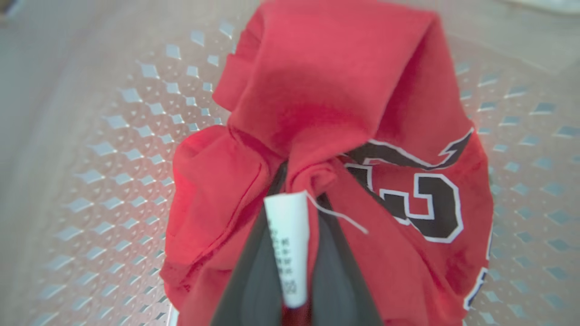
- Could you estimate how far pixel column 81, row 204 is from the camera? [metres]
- 0.090 metres
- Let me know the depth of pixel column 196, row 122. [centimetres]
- 13.6 centimetres
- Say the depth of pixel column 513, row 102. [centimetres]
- 9.1 centimetres
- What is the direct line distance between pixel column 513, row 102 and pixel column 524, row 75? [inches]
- 0.6 inches
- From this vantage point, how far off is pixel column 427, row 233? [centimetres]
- 12.5 centimetres
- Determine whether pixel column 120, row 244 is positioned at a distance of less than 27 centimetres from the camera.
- Yes
